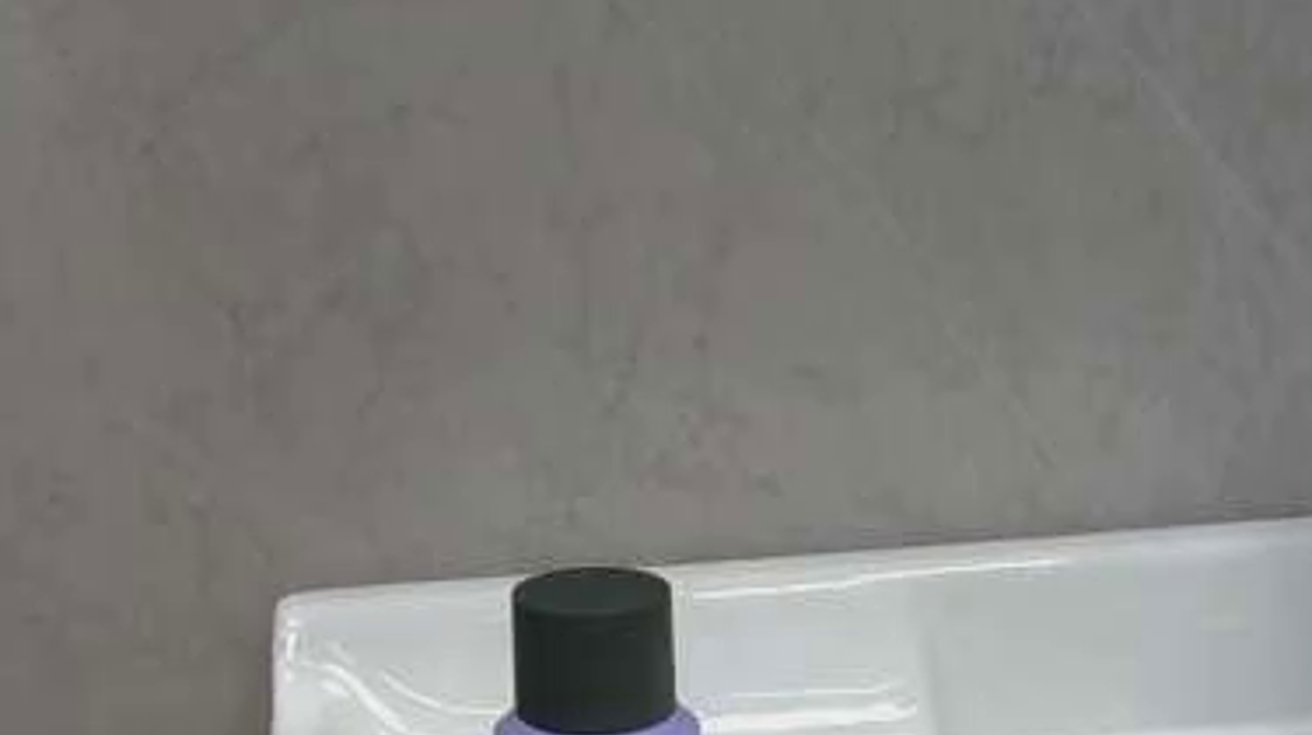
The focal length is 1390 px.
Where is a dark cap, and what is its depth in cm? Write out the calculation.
Location: (589, 628)
Endpoints: (516, 651), (669, 651)
Apparent size = 669 - 516 = 153 px
Real size ≈ 3.2 cm
Distance = focal length · real size / apparent size = 1390 · 3.2 / 153 = 29.1 cm
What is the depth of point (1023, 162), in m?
0.455
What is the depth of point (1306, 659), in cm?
47.2
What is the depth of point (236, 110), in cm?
42.6
